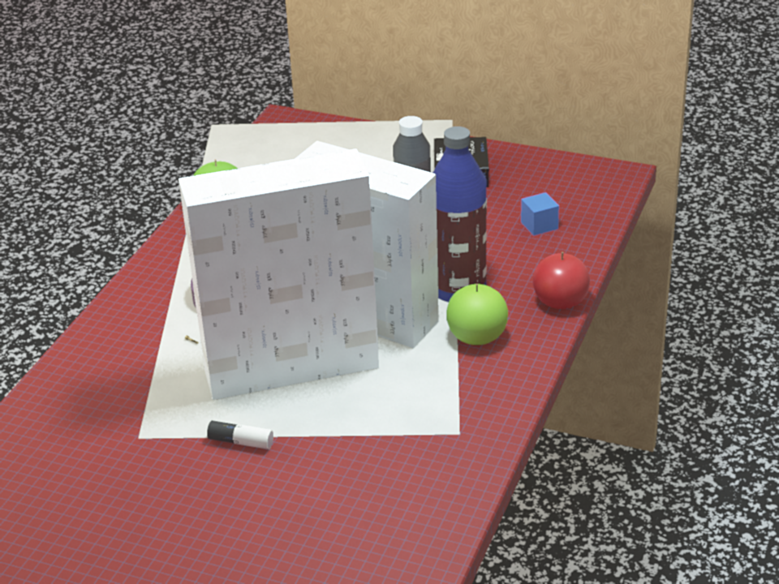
<question>What's the distance to the box at (282, 272) from the camera position? I need it in meters.</question>
<answer>1.66</answer>
<question>What's the distance to the battery at (240, 434) from the camera position? I need it in meters.</question>
<answer>1.66</answer>
<question>What's the distance to the spot at pixel (346, 252) from the camera position? I need it in meters.</question>
<answer>1.67</answer>
<question>What's the distance to the bottle at (460, 216) from the camera position? I need it in meters.</question>
<answer>1.80</answer>
